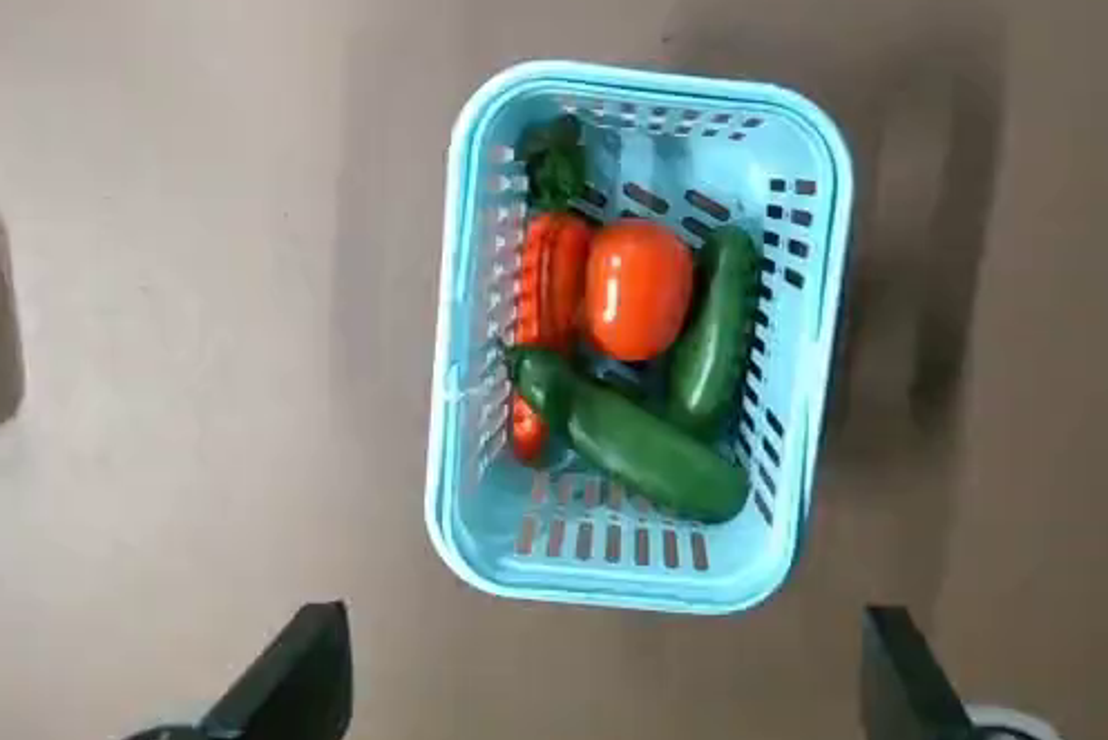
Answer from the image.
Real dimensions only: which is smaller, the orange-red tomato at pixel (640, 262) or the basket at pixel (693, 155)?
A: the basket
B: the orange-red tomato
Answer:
B
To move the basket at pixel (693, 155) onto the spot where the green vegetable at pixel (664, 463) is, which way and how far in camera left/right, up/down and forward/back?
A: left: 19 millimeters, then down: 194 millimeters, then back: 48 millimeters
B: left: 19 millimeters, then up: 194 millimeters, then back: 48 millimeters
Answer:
A
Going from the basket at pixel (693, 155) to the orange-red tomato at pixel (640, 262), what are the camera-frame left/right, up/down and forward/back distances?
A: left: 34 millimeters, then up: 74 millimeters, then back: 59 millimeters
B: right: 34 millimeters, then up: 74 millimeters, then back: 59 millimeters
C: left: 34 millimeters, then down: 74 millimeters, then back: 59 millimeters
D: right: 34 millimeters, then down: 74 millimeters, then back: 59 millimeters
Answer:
C
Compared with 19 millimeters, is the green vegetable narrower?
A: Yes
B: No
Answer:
B
